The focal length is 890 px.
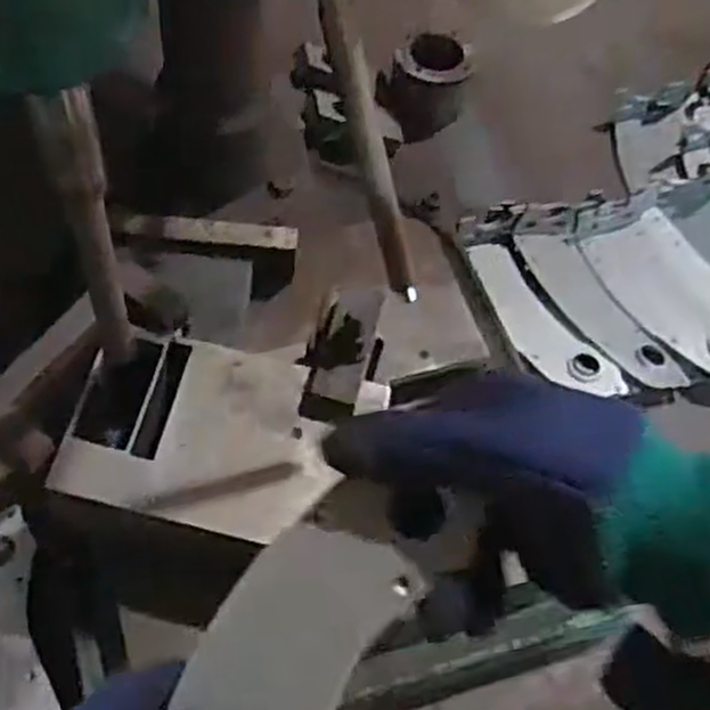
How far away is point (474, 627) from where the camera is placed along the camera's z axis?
1.169 ft

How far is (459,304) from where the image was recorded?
2.209 ft

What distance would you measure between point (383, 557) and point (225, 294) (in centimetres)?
32.0

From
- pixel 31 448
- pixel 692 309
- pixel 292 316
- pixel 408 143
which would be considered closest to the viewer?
pixel 31 448

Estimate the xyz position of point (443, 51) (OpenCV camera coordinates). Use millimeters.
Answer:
(81, -281, 827)

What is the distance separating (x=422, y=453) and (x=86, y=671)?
329 millimetres

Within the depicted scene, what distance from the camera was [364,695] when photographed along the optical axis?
41.1 centimetres

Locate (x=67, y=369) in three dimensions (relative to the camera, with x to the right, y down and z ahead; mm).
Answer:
(-168, 9, 511)

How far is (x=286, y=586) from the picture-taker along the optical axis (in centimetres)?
35.7

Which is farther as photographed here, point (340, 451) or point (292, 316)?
point (292, 316)

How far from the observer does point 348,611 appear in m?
0.354

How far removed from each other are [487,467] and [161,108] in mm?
407

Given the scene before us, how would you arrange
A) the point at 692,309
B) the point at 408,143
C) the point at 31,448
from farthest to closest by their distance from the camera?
the point at 408,143 > the point at 692,309 > the point at 31,448

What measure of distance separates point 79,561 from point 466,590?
1.079ft

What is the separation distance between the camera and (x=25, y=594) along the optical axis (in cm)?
59.7

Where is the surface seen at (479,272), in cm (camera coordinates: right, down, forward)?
(10.5, -7.1, 77.4)

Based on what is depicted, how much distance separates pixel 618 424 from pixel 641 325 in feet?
1.473

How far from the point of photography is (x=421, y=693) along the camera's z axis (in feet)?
1.362

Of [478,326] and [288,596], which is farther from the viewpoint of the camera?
[478,326]

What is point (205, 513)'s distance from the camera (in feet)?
1.680

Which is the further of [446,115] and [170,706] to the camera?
[446,115]

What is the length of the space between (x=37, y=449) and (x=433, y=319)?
302mm

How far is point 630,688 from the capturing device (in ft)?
1.280
